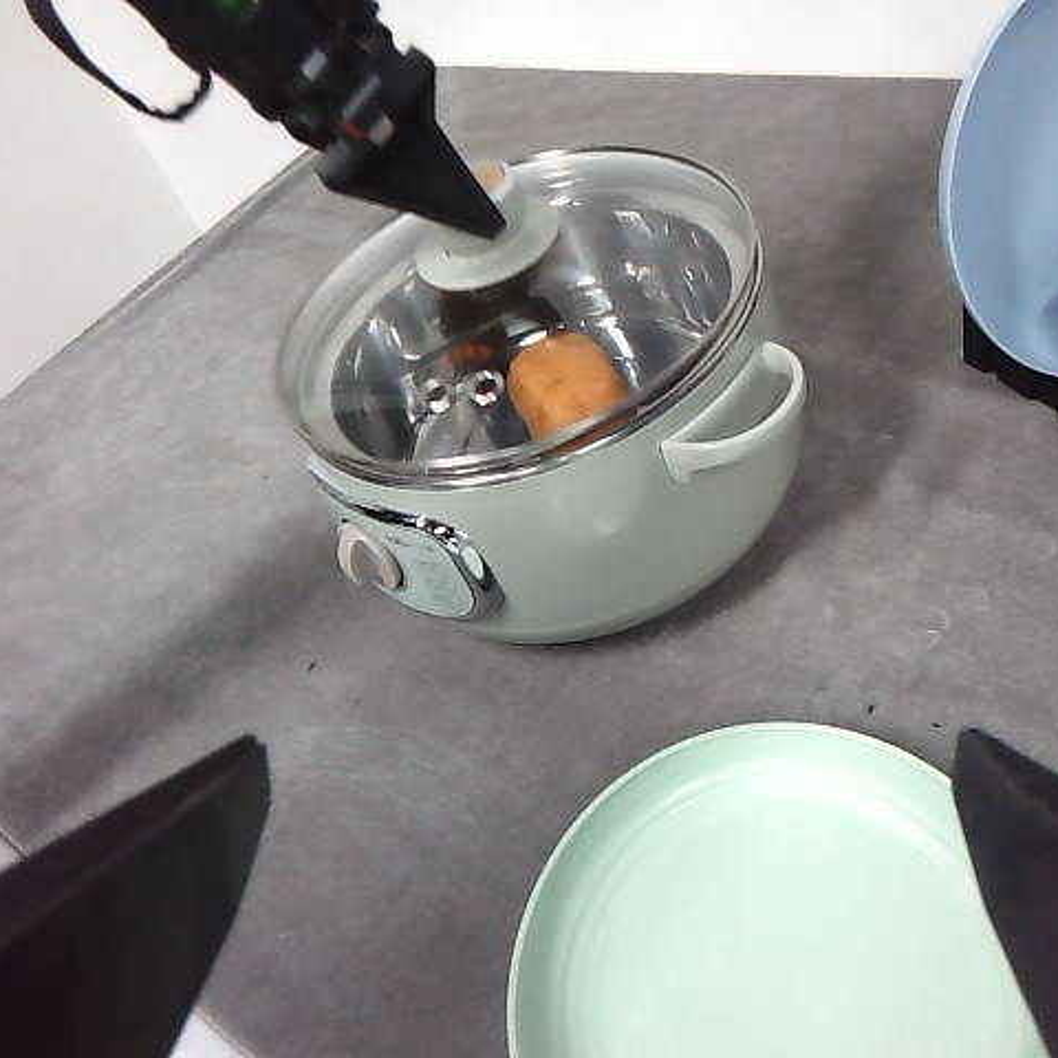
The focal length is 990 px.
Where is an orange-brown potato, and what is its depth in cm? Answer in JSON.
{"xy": [565, 380], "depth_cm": 49.3}
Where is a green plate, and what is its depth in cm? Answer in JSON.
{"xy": [761, 893], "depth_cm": 39.5}
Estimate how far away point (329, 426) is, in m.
0.474
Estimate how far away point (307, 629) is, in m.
0.568
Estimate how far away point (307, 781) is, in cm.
49.9
